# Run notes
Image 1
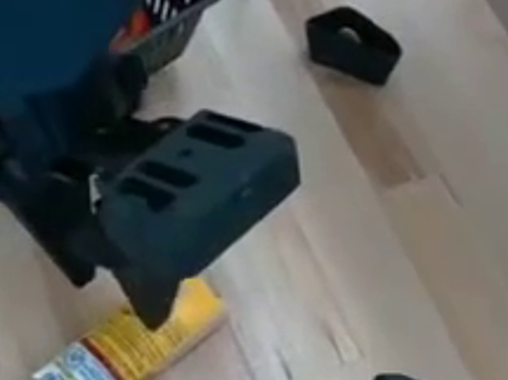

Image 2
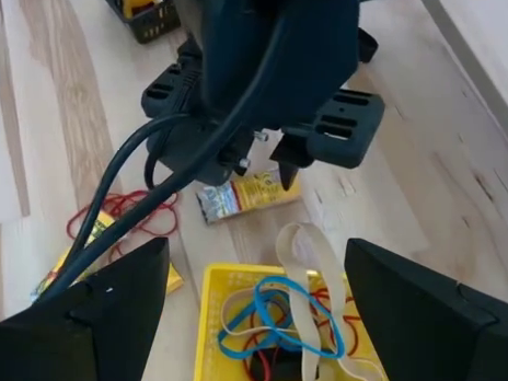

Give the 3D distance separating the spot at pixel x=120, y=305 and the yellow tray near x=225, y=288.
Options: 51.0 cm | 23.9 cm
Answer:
23.9 cm
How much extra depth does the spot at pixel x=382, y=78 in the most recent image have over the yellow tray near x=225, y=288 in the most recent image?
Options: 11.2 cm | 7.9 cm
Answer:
11.2 cm
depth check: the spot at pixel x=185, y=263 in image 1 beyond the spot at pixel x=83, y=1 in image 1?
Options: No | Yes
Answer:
Yes
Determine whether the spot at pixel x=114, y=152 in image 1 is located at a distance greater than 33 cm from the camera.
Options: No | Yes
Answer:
No
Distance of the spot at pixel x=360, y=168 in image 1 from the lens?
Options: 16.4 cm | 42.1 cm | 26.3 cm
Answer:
42.1 cm
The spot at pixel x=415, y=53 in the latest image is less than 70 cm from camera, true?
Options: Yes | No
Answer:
Yes
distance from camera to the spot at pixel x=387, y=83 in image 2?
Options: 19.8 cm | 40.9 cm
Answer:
40.9 cm
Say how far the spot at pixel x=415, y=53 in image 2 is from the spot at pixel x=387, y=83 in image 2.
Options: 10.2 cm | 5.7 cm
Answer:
5.7 cm
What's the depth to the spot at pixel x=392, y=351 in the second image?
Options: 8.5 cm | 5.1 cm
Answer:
8.5 cm
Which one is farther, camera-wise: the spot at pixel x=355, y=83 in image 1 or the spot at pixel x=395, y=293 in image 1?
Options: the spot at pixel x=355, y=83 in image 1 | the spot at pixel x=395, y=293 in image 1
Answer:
the spot at pixel x=355, y=83 in image 1
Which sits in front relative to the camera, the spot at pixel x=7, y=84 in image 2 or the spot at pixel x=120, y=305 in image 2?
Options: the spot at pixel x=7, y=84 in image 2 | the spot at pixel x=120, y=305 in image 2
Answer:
the spot at pixel x=120, y=305 in image 2
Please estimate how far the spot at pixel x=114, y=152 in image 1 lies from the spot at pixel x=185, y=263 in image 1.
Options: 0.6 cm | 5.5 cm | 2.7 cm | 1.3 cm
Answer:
5.5 cm
